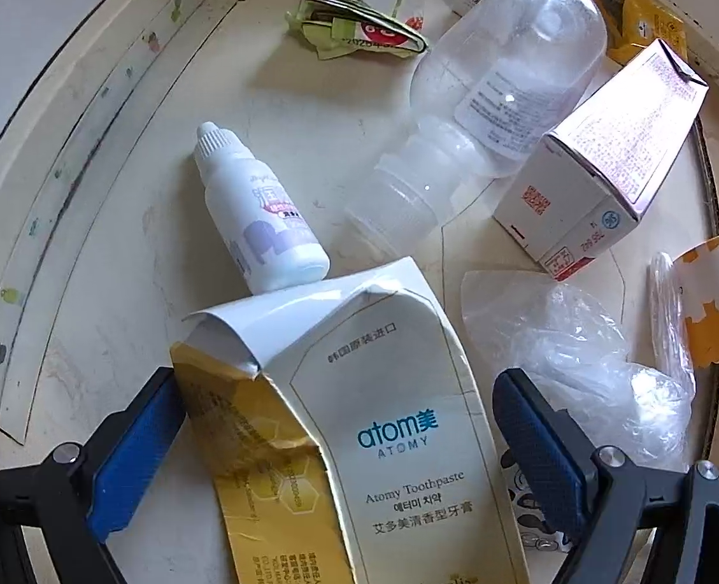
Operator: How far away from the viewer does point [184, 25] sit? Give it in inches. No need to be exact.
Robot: Roughly 5 in.
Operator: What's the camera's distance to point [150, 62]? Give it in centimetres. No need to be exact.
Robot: Roughly 13 cm.
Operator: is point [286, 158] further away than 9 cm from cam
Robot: Yep.
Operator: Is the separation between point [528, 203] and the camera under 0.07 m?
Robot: Nope.
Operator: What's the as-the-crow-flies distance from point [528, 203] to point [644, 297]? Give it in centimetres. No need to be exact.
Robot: Roughly 8 cm.
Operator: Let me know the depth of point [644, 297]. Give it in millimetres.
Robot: Roughly 135 mm.
